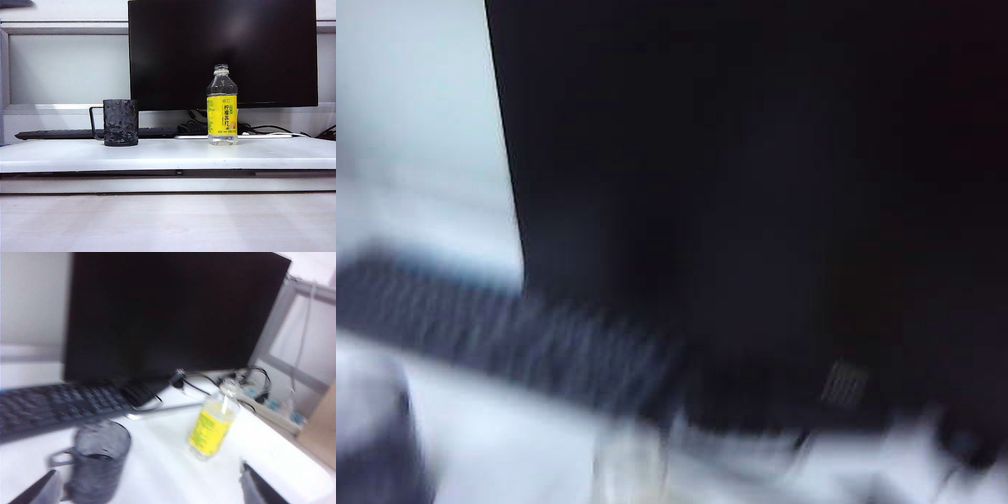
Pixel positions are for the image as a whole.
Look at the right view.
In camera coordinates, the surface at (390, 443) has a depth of 399 mm.
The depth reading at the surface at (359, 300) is 660 mm.
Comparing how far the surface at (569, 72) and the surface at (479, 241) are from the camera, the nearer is the surface at (569, 72).
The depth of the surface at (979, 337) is 359 mm.
